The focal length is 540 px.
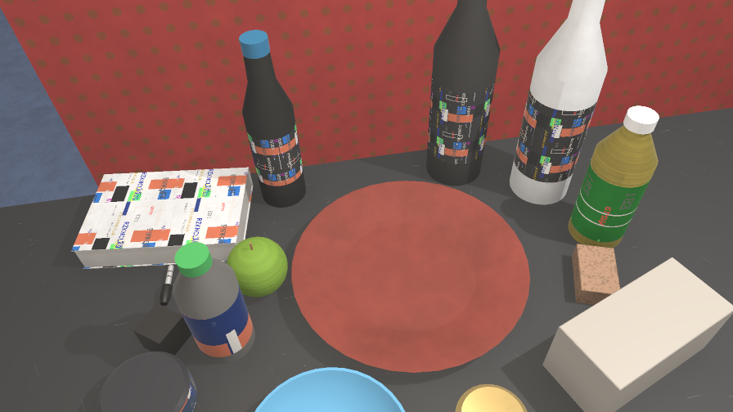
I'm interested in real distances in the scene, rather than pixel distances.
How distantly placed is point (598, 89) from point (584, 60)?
1.77 inches

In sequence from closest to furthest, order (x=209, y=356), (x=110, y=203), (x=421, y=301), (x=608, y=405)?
1. (x=608, y=405)
2. (x=209, y=356)
3. (x=421, y=301)
4. (x=110, y=203)

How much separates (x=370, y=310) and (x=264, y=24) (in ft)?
1.877

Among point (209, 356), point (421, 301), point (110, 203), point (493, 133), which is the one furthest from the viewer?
point (493, 133)

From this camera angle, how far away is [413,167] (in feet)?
2.514

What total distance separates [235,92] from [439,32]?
0.398m

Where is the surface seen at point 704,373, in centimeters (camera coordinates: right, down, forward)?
(33.8, 16.8, 54.3)

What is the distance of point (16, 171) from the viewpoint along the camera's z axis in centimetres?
199.4

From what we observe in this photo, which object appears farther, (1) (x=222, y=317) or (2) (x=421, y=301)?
(2) (x=421, y=301)

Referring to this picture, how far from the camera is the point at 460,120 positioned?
25.88 inches

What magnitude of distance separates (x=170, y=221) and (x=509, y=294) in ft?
1.340

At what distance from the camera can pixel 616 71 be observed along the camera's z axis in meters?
1.139

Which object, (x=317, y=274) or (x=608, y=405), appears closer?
(x=608, y=405)

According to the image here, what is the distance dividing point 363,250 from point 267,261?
12.8cm

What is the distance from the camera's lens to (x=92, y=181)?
1.942m

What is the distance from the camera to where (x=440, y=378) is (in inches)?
21.57

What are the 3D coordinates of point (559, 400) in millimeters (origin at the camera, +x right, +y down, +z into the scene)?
(188, 190, 529)

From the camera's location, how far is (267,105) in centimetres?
61.0

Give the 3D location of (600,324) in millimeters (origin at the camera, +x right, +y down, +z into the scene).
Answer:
(215, 109, 500)

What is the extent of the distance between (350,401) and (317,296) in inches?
4.92

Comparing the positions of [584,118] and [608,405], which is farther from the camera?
[584,118]

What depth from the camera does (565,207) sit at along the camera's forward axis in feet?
2.311

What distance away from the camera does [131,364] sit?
0.531 meters
